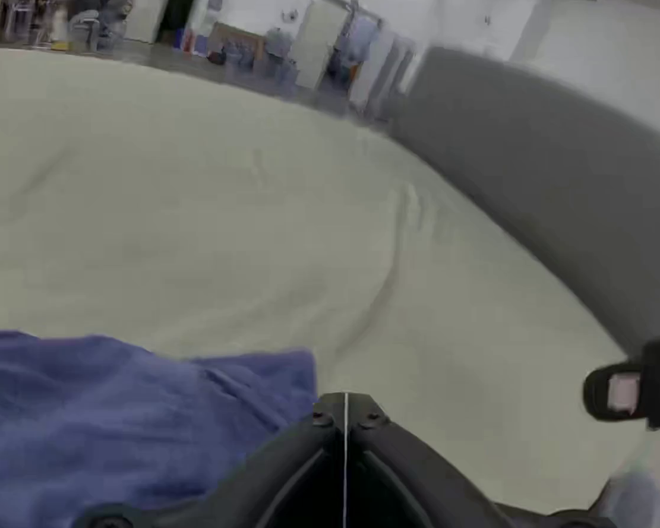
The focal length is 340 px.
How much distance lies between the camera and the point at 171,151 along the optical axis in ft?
1.656

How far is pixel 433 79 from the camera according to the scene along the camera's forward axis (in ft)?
4.100

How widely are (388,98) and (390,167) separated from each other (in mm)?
6531

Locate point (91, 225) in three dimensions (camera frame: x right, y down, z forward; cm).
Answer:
(-25.3, -3.8, 30.1)

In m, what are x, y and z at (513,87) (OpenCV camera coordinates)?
(0.602, -0.585, 0.907)

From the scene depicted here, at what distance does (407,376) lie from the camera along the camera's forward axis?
1.050 feet

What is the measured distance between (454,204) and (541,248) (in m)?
0.293

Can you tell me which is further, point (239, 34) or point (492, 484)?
point (239, 34)

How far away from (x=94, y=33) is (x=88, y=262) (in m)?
5.249

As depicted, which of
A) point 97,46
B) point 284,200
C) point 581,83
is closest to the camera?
point 284,200

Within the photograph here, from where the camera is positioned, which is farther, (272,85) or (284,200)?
(272,85)

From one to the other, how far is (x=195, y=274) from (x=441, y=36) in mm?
9059

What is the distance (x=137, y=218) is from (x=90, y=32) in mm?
5103

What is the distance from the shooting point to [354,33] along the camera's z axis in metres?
6.720

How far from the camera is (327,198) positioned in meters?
0.597

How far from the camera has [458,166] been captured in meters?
1.134

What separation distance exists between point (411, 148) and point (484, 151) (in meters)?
0.401

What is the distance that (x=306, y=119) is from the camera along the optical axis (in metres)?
1.118

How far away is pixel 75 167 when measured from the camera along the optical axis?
0.361 m

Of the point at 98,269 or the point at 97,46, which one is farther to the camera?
the point at 97,46

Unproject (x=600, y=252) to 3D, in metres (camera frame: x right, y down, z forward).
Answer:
(0.680, -0.024, 0.669)

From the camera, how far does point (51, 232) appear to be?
0.266 metres

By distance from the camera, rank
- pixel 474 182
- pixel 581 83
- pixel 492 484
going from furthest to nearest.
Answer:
pixel 581 83
pixel 474 182
pixel 492 484
